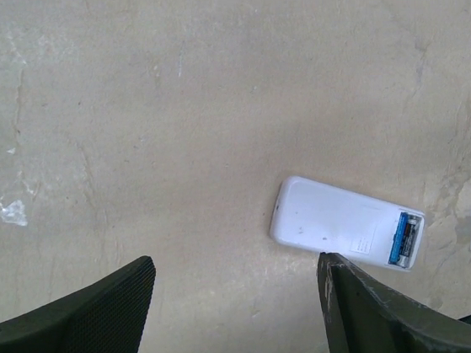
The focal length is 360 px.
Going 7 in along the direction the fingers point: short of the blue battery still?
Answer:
No
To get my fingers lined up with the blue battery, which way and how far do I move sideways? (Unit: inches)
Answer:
4.8 to the right
